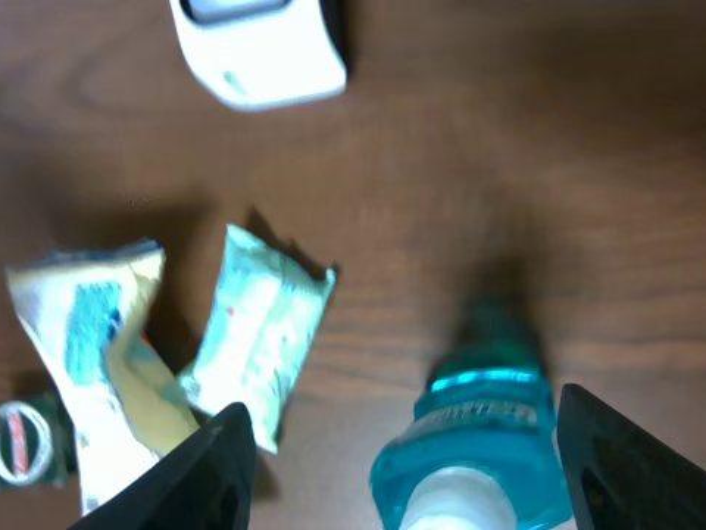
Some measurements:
distance camera pixel (x=640, y=218)
In cm, please. Number only.
=> 25.6
closest to cam between pixel (x=253, y=414) and pixel (x=491, y=498)?
=> pixel (x=491, y=498)
How far away does pixel (x=347, y=249) sit from the point where this was shot in cm? Number only.
=> 31.1
Who's closer to the camera, pixel (x=349, y=334) or pixel (x=640, y=161)?
=> pixel (x=640, y=161)
